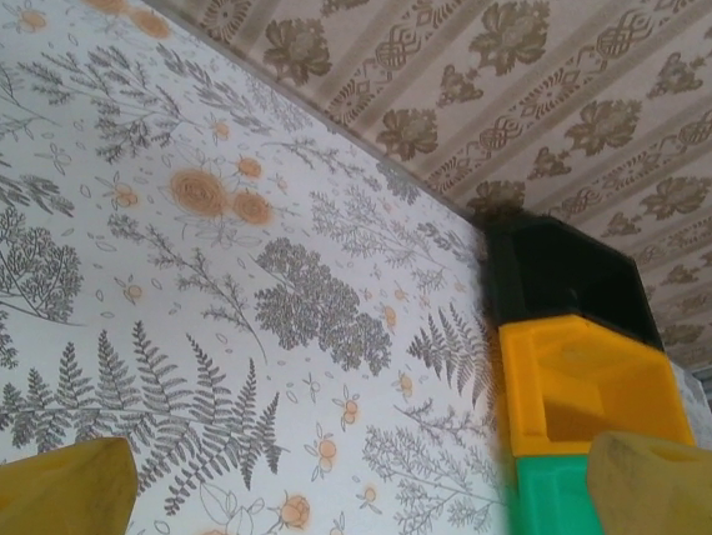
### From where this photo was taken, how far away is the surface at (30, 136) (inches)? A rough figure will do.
11 in

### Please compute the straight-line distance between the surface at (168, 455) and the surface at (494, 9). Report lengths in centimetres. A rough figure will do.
42 cm

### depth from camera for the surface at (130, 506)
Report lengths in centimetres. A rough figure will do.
9 cm

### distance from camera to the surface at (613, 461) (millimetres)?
85 mm

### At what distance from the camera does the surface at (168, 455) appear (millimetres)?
256 mm

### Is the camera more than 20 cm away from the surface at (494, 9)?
yes

